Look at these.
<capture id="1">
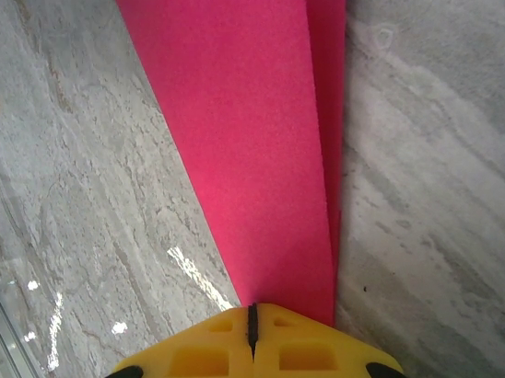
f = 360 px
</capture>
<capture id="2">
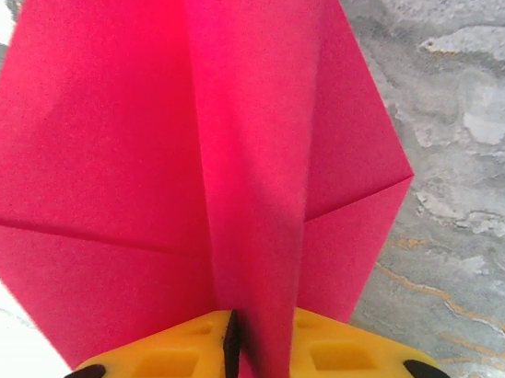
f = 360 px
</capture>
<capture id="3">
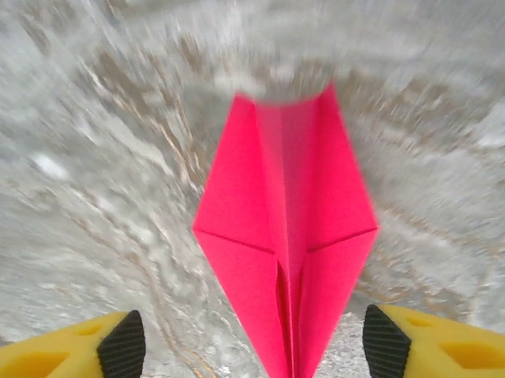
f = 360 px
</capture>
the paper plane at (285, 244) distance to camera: 8 inches.
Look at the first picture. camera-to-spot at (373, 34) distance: 3 inches.
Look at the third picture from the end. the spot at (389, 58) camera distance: 3 inches.
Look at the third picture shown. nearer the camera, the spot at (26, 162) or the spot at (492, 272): The spot at (492, 272).
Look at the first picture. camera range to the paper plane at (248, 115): 3 inches.
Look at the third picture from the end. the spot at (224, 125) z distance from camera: 3 inches.
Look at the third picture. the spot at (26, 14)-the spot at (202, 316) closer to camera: The spot at (202, 316).
